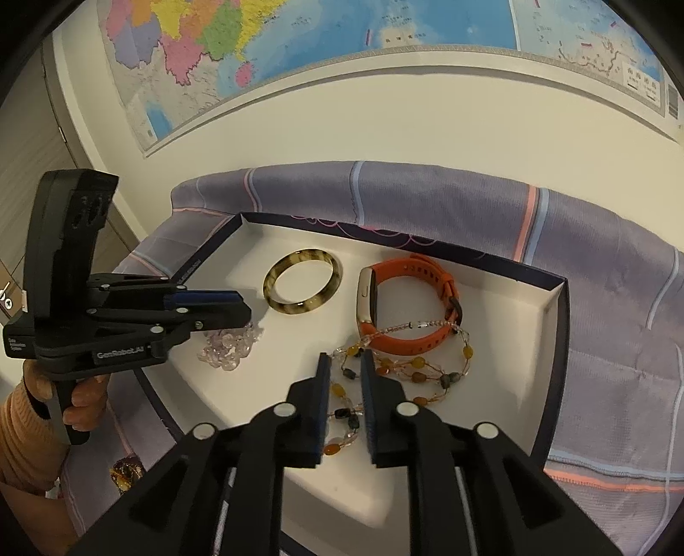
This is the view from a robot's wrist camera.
Of the point at x=531, y=304 and the point at x=209, y=273, the one nearer the lens is the point at x=531, y=304.
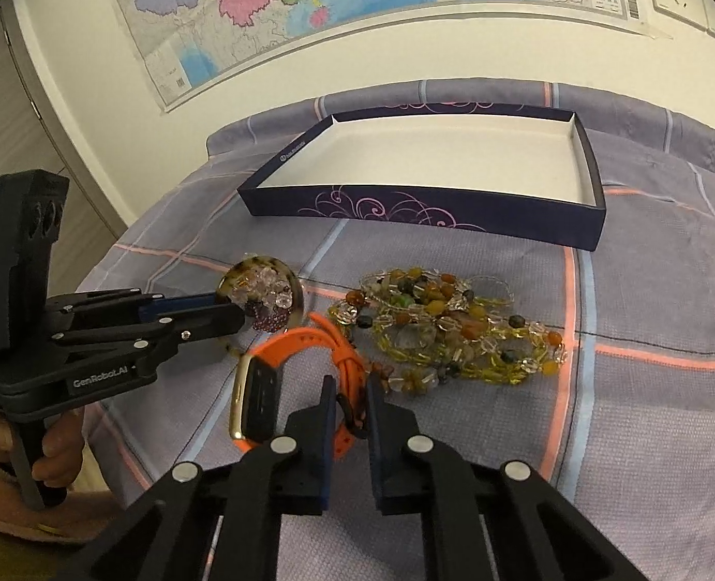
Of the point at x=240, y=423 and the point at x=580, y=157, the one nearer the lens is the point at x=240, y=423.
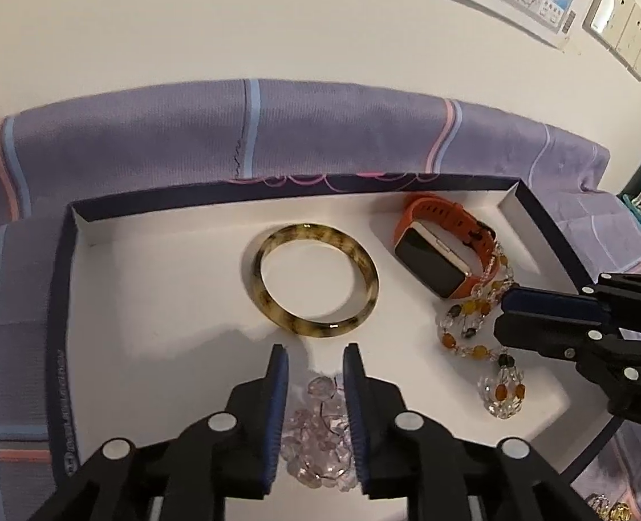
Of the point at x=143, y=355 and the point at x=82, y=88, the one nearer the lens is the point at x=143, y=355.
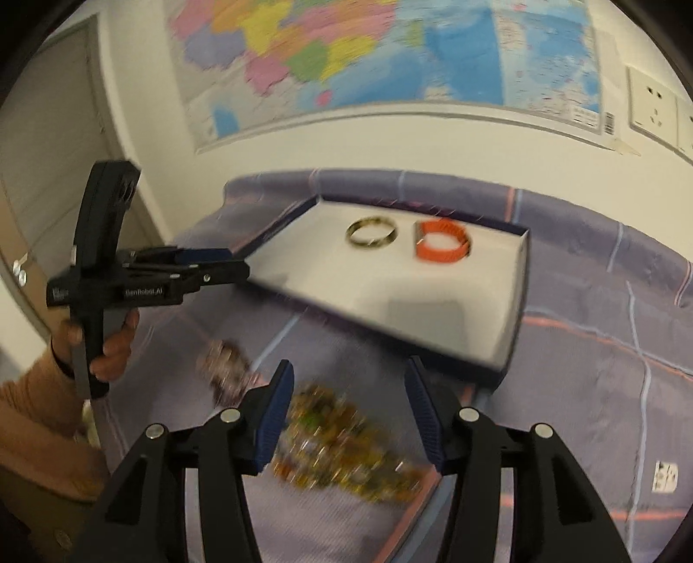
Of the point at x=396, y=260 and the point at x=347, y=492, the one nearer the lens is the point at x=347, y=492.
